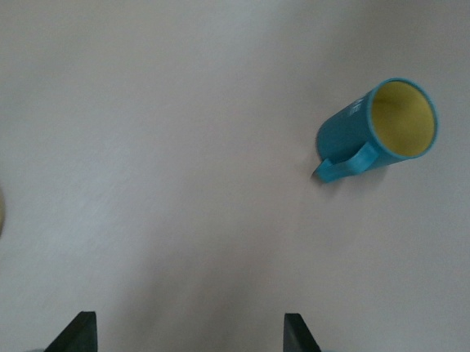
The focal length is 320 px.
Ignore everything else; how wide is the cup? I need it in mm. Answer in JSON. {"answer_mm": 69}
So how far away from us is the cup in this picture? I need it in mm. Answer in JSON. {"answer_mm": 334}
